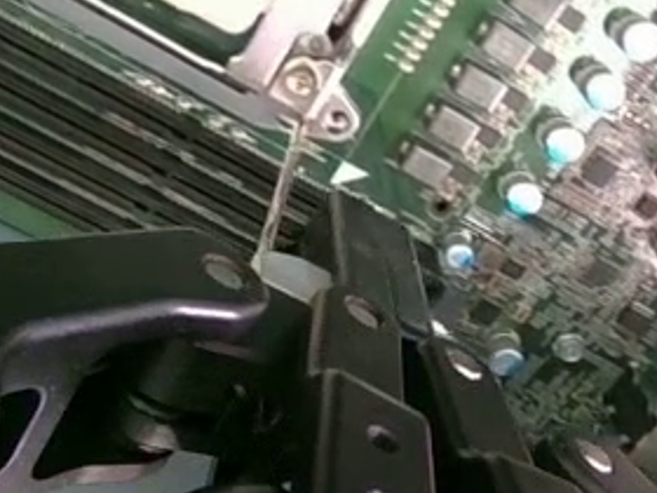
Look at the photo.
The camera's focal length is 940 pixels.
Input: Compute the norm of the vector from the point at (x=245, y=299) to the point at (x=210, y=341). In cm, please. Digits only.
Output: 0.7
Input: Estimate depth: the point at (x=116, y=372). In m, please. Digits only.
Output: 0.106
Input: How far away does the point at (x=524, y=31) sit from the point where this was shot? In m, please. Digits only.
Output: 0.201
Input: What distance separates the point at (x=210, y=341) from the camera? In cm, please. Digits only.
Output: 10.7
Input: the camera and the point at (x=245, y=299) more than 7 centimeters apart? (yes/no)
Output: Yes
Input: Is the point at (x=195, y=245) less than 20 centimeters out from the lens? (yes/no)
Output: Yes
